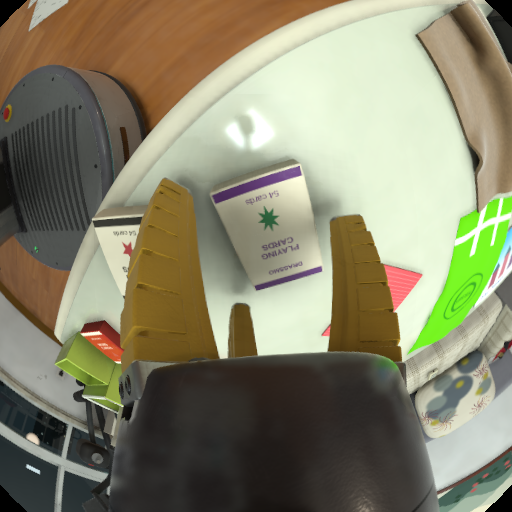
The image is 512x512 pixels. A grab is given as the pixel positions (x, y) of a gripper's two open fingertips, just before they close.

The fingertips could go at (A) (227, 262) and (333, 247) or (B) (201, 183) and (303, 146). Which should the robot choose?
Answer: A

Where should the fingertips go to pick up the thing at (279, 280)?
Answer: [[222, 243], [323, 210]]

